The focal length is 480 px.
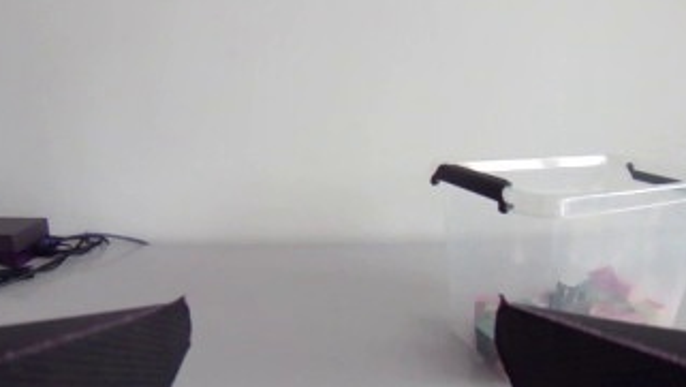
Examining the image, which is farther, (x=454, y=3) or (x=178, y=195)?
(x=178, y=195)

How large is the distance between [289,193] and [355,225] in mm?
124

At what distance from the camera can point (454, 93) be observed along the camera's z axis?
0.770 metres

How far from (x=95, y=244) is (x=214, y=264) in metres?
0.245

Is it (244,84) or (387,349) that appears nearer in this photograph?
(387,349)

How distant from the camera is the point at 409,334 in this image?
1.627ft

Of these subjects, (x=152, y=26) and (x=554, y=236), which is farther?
(x=152, y=26)

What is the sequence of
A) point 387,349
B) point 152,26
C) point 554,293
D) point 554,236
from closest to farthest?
point 554,236 → point 554,293 → point 387,349 → point 152,26

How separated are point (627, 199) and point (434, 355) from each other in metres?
0.234

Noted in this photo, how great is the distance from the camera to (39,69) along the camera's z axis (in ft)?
2.447

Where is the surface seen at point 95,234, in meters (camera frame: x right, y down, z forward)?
(-0.449, 0.075, 0.797)

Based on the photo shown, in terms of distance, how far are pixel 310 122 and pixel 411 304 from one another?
35.0 cm

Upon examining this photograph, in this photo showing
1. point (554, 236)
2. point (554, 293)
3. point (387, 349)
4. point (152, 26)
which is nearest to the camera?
point (554, 236)

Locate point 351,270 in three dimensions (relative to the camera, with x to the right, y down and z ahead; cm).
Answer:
(1.2, 11.0, 68.4)

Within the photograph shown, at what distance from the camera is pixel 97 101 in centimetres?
76.2

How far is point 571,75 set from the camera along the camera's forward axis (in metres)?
0.765

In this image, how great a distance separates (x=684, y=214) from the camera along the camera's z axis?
0.376 meters

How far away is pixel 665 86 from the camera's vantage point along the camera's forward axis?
769 millimetres

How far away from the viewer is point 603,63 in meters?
0.760

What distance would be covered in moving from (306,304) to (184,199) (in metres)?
0.344

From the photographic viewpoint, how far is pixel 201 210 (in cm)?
80.7

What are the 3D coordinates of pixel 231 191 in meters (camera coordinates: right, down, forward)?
(-0.187, -0.003, 0.800)

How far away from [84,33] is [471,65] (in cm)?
67.2
